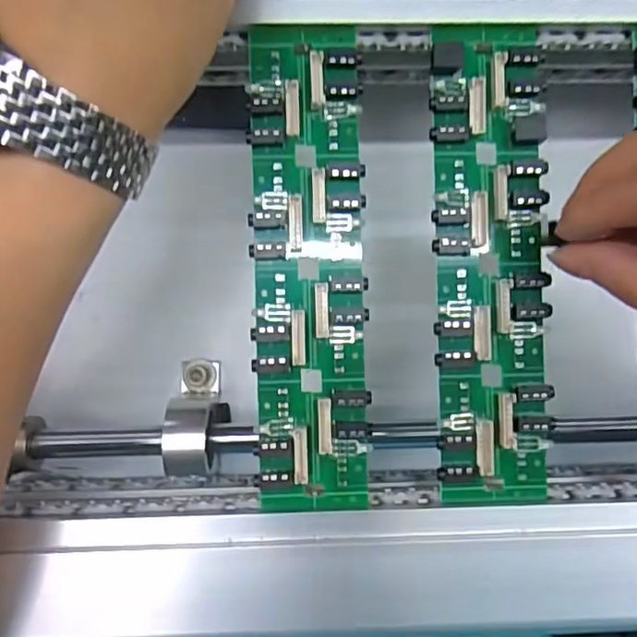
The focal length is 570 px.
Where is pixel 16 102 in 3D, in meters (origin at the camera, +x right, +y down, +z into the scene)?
(-0.076, -0.054, 0.144)

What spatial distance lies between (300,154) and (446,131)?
0.057 meters

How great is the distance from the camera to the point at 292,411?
8.67 inches

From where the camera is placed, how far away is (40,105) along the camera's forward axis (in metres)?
0.146

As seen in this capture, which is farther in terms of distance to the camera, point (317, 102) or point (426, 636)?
point (426, 636)

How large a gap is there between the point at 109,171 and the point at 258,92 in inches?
3.27

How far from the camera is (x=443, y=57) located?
8.75 inches

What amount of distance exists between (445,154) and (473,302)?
0.059 meters

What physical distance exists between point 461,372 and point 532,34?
136mm

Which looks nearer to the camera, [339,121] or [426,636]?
[339,121]

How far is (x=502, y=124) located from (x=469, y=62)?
0.028m

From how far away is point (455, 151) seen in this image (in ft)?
0.739

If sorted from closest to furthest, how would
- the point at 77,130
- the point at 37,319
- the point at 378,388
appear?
the point at 77,130 < the point at 37,319 < the point at 378,388

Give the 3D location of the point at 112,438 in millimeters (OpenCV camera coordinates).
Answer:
(-114, 66, 316)

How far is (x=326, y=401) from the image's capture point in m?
0.221

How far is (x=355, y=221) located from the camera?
0.222 metres

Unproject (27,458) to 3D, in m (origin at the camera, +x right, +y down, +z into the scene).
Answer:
(-0.143, 0.068, 0.281)

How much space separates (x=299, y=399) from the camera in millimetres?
222

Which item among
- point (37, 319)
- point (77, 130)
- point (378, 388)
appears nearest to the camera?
point (77, 130)

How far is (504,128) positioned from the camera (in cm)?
22.5

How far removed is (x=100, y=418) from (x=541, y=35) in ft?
0.922

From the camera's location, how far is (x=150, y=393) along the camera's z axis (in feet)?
1.091
